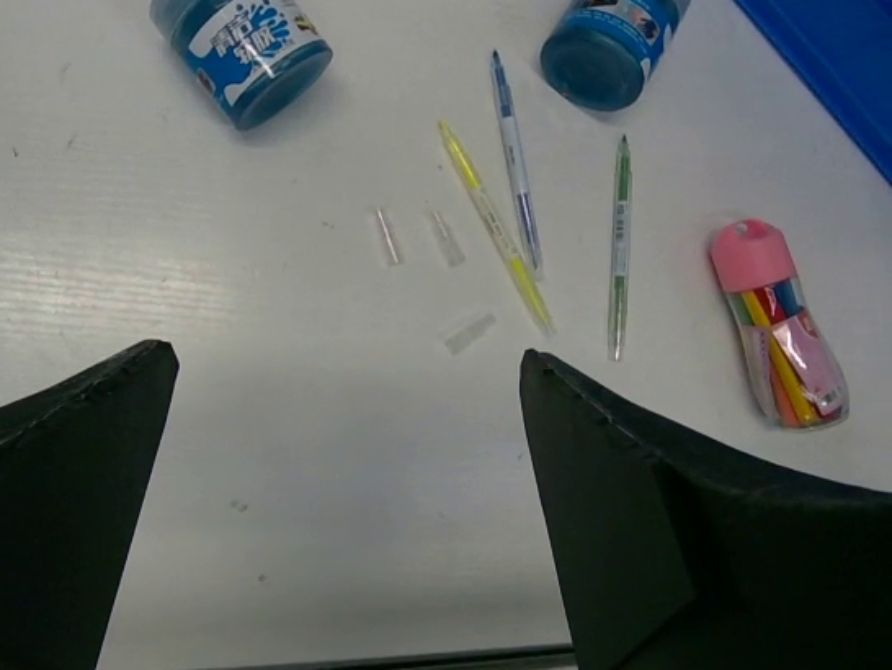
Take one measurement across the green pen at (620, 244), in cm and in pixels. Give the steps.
Physical size ≈ 14.4 cm
Edge pixels: (615, 360), (625, 136)
Size in the image = √((625 - 615)² + (360 - 136)²) = 224 px
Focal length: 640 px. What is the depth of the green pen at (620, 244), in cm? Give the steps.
Distance = focal length · physical size / size in the image = 640 · 14.4 / 224 = 41.1 cm
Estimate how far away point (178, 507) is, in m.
0.333
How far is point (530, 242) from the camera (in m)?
0.390
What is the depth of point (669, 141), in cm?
42.4
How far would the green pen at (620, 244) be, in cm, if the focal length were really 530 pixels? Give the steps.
Distance = focal length · physical size / size in the image = 530 · 14.4 / 224 = 34.1 cm
